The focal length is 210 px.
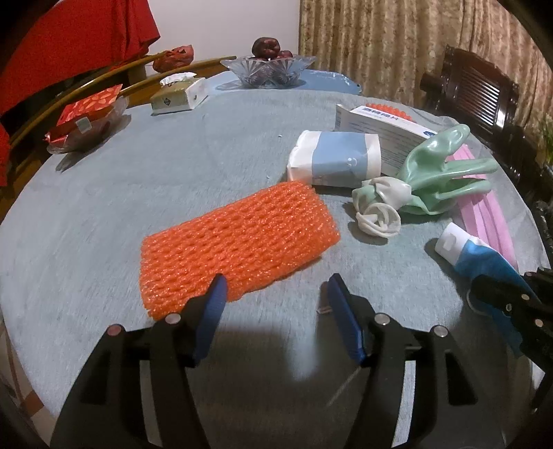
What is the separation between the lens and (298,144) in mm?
176

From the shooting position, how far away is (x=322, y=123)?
0.286m

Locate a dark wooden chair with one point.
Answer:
[477, 90]

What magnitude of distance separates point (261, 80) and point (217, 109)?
7.69 inches

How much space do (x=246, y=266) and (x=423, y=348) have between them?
99 millimetres

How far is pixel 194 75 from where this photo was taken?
0.348 meters

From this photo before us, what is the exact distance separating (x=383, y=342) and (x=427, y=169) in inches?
5.43

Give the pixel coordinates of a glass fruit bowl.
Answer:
[268, 69]

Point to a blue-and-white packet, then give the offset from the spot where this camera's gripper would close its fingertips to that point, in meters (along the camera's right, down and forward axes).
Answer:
(339, 159), offset (0.046, -0.086, 0.020)

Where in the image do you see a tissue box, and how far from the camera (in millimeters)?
(178,93), 345 millimeters

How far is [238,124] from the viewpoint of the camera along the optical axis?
28.8 cm

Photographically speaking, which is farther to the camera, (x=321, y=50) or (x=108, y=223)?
(x=321, y=50)

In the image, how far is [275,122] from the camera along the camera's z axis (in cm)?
28.9

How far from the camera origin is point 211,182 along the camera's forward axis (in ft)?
0.638

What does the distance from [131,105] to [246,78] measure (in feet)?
2.456

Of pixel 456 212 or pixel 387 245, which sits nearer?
pixel 387 245

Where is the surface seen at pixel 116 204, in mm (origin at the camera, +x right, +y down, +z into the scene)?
(-176, -24, 182)

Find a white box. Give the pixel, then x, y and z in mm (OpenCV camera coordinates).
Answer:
[380,128], at (95, -92, 166)

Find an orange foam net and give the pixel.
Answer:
(238, 238)

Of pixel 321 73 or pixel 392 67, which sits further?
pixel 392 67

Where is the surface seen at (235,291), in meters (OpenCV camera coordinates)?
(-0.025, 0.037, 0.116)

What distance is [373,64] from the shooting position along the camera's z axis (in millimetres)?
1423

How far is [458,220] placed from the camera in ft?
0.508
